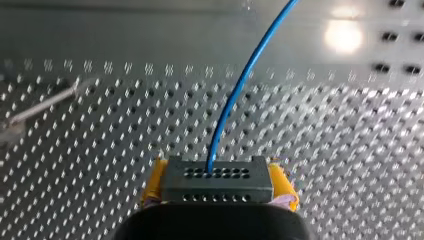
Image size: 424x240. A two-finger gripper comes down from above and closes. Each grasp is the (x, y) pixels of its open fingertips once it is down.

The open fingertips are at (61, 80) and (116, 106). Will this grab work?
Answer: No

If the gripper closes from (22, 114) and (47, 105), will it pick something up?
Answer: No

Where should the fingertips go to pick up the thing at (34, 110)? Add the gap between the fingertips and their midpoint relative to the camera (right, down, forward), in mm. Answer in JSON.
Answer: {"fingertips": [[25, 97], [44, 122]], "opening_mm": 27, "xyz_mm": [-162, -17, 275]}

